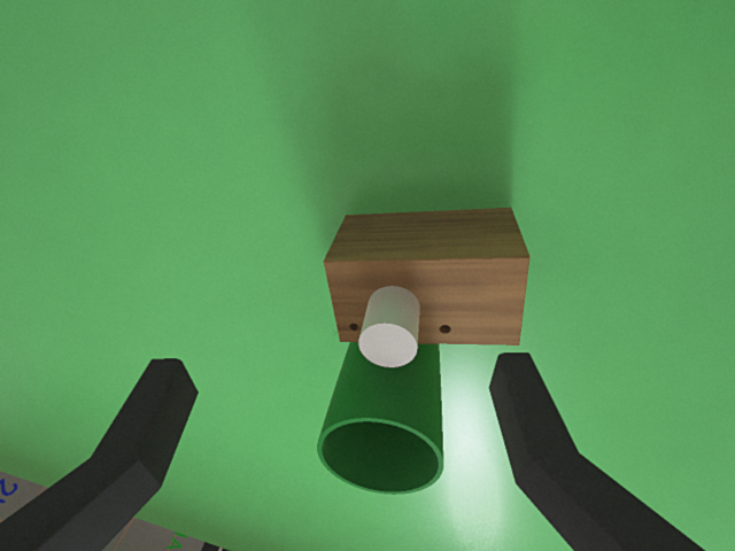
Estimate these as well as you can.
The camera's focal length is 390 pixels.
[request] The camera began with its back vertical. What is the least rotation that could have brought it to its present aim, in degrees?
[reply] approximately 56 deg
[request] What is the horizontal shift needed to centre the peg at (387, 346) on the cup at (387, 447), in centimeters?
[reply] approximately 5.6cm
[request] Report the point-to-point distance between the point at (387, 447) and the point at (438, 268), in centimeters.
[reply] approximately 10.3cm
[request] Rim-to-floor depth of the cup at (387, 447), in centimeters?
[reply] approximately 7.6cm
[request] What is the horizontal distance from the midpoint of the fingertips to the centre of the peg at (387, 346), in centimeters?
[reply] approximately 2.3cm
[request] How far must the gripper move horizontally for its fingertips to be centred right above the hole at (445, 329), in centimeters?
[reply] approximately 4.3cm
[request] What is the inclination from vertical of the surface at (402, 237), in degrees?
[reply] approximately 0 deg
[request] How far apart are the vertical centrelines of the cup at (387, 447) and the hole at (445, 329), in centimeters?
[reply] approximately 5.2cm
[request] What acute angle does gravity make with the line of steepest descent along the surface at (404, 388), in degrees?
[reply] approximately 1 deg
